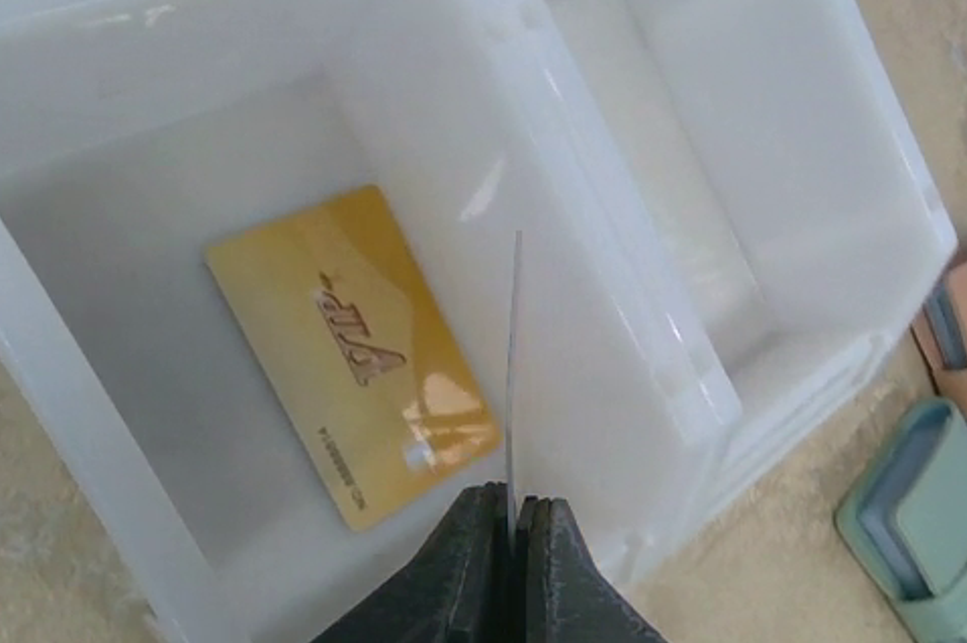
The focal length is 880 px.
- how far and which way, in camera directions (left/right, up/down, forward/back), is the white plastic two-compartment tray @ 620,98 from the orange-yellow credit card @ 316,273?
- right 8.8 cm, then up 6.9 cm, then forward 6.6 cm
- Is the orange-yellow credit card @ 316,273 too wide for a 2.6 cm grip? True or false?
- true
